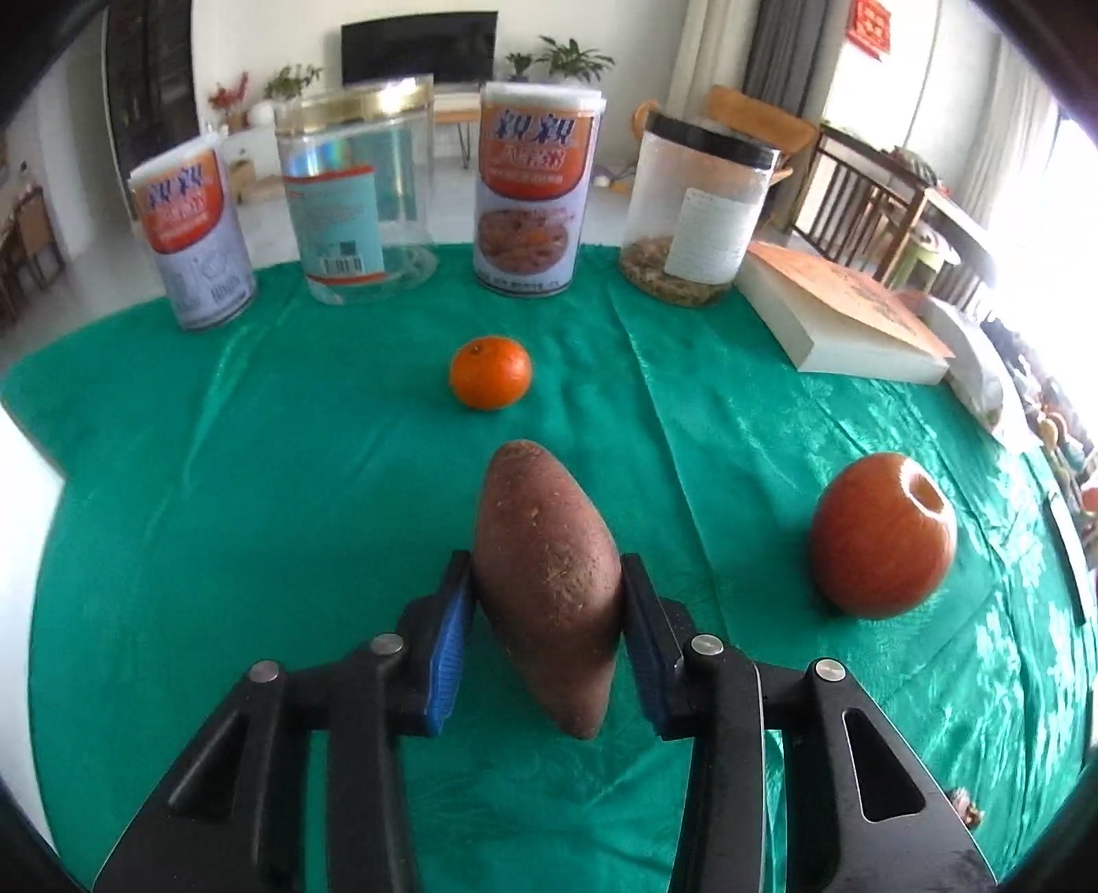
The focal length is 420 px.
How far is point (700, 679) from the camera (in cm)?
6.9
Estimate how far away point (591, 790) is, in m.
0.10
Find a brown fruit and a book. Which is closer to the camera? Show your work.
Brown fruit: pixel (547, 565), depth ≈ 9.6 cm
Book: pixel (832, 317), depth ≈ 22.6 cm
Compare the depths: 9.6 < 22.6
Answer: brown fruit
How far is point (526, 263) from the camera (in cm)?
21.7
